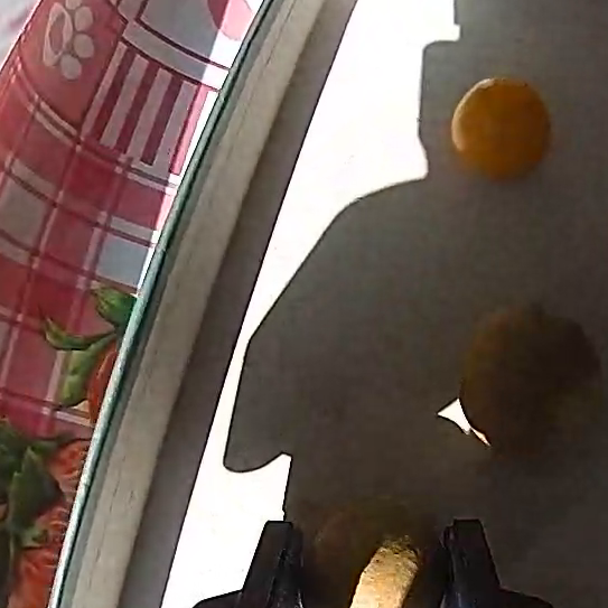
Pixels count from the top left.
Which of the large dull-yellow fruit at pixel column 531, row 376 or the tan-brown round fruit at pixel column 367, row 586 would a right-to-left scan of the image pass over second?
the tan-brown round fruit
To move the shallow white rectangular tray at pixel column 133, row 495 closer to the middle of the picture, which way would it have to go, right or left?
right
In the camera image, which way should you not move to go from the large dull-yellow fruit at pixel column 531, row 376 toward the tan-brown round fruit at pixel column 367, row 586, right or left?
right
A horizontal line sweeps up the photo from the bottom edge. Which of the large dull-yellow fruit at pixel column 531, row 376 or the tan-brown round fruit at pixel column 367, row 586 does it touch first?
the tan-brown round fruit
